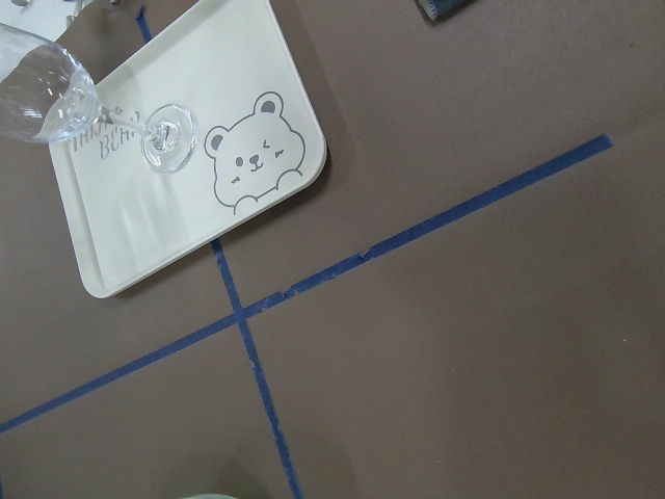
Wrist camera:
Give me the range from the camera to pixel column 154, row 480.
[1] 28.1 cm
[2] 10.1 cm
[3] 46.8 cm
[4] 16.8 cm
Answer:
[3]
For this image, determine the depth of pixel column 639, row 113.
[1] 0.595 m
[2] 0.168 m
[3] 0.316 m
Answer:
[3]
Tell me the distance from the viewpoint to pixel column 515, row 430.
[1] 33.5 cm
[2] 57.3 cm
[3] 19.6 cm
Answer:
[1]
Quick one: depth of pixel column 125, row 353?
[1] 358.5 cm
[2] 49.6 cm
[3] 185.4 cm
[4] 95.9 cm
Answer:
[2]
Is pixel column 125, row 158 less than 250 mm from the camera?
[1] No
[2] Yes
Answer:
[1]
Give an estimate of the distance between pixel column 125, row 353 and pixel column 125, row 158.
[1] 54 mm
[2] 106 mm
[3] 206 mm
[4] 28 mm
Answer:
[3]
